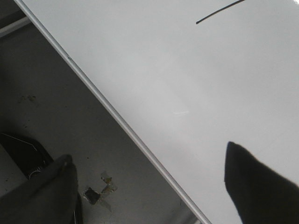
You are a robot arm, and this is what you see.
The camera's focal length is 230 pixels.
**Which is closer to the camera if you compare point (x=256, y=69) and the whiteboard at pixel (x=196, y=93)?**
point (x=256, y=69)

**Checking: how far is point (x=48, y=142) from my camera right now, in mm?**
939 millimetres

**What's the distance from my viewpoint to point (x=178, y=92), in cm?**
36 centimetres

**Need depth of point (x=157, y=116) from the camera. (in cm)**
40 centimetres

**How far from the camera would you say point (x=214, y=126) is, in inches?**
14 inches

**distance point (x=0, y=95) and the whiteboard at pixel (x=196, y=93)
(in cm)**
89 centimetres

